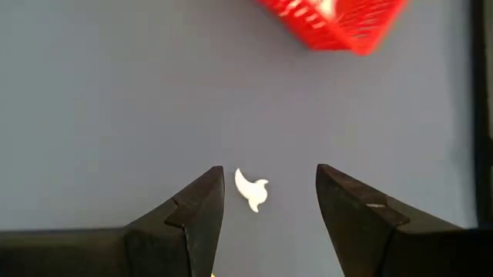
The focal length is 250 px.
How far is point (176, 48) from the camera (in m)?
0.18
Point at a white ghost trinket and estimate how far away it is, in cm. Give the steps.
Pixel: (252, 191)
Opposite edges: (237, 186), (266, 198)
Size in the image = sqrt((266 - 237)**2 + (198 - 186)**2) = 31 px
Physical size ~ 2.5 cm
Distance from the camera = focal length * physical size / size in the image = 250 * 2.5 / 31 = 20.2 cm
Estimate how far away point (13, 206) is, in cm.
16.7
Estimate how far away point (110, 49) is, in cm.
17.4
